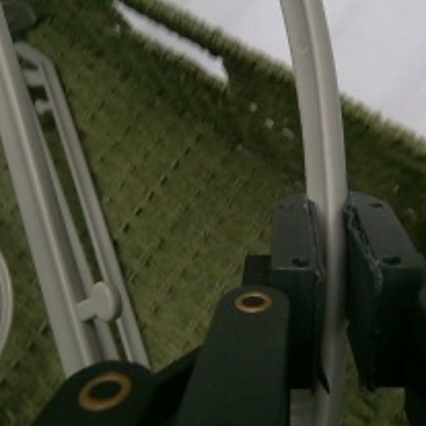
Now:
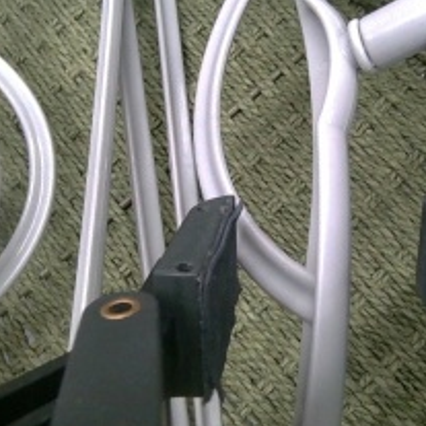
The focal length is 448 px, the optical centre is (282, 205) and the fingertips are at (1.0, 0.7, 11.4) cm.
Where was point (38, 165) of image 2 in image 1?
out of view
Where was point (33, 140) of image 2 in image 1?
out of view
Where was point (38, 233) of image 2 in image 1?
[5, 335]
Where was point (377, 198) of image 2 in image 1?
[247, 248]
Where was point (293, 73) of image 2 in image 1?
[173, 176]
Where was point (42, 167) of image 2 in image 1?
[1, 283]
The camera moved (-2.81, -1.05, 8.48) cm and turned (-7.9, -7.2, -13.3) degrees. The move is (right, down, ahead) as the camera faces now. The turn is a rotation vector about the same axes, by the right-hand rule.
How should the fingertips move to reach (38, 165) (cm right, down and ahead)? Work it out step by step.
Same point in image 1: out of view, so can't triangulate
Depth by eye ≈ 17.6 cm
Right of the camera = (x − centre x) × depth / focal length = (38 − 282) × 17.6 / 448 = -9.6 cm
Down from the camera = (y − centre y) × depth / focal length = (165 − 205) × 17.6 / 448 = -1.6 cm
Offset = (right, down, depth) − fingertips = (-9.6, -1.6, 17.6) − (1.0, 0.7, 11.4) = (-10.6, -2.3, 6.2) cm
Between the fingers? no
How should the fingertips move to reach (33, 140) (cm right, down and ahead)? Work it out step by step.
Same point in image 1: out of view, so can't triangulate
Depth by eye ≈ 17.8 cm
Right of the camera = (x − centre x) × depth / focal length = (33 − 282) × 17.8 / 448 = -9.9 cm
Down from the camera = (y − centre y) × depth / focal length = (140 − 205) × 17.8 / 448 = -2.6 cm
Offset = (right, down, depth) − fingertips = (-9.9, -2.6, 17.8) − (1.0, 0.7, 11.4) = (-10.9, -3.3, 6.4) cm
Between the fingers? no
